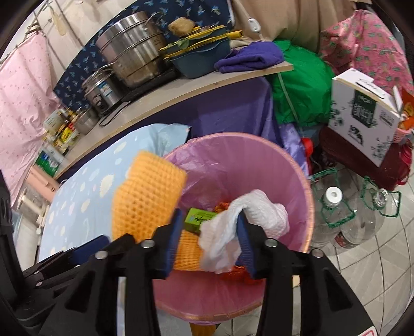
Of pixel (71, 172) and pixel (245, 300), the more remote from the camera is pixel (71, 172).
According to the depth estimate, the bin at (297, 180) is 0.15 m from the camera.
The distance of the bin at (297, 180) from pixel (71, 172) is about 0.94 m.
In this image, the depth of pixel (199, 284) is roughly 0.18 m.
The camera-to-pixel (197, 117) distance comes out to 0.54 m.
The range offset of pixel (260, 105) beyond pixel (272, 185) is 0.29 m.
